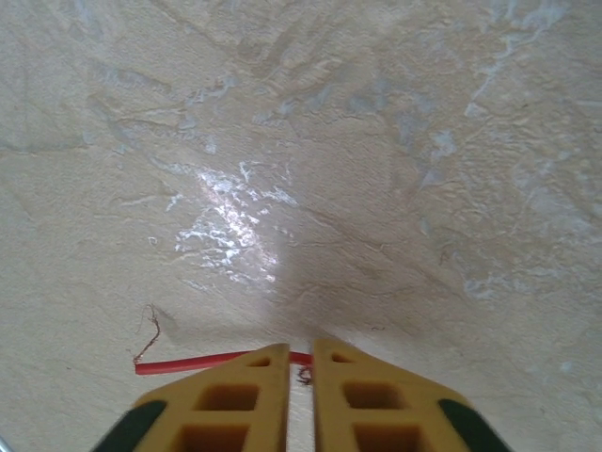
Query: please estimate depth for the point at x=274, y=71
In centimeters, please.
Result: Approx. 9.3 cm.
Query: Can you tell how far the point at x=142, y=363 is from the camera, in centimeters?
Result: Approx. 11.2 cm.
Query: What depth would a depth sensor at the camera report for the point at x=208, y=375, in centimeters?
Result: Approx. 7.4 cm.
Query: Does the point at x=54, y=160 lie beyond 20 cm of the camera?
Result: Nope.
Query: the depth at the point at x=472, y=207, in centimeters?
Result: Approx. 9.0 cm.
